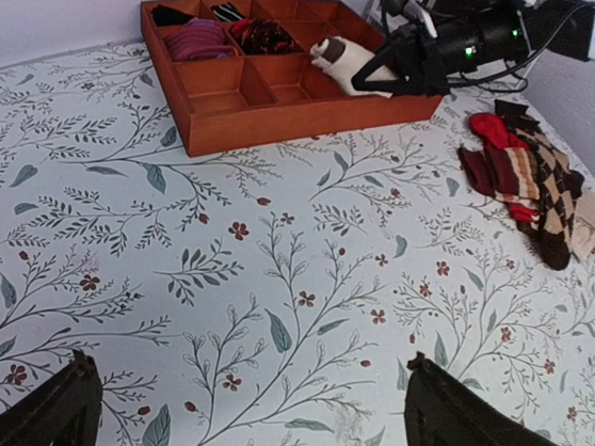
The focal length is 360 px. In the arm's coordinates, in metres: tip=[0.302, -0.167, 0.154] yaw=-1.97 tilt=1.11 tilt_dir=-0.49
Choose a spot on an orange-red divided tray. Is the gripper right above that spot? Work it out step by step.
Orange-red divided tray: pixel (273, 102)
Going straight down, the gripper lands at: (212, 416)
Gap right in the picture: about 0.044 m
Gap up in the picture: about 0.286 m
Picture right, in the arm's axes = (cos(yaw), sin(yaw)) = (cos(-1.97), sin(-1.97)) = (-0.389, -0.921)
Picture up, in the arm's axes = (-sin(yaw), cos(yaw)) = (0.921, -0.389)
Move = gap right * picture right + gap up * picture up = 0.044 * (-0.389, -0.921) + 0.286 * (0.921, -0.389) = (0.246, -0.152) m
Target = tip + move = (0.302, -0.167) + (0.246, -0.152) = (0.548, -0.319) m
Length of the move = sqrt(0.246^2 + (-0.152)^2) = 0.289 m
Lined up (within 0.02 m)? 0.289 >= 0.02, so no
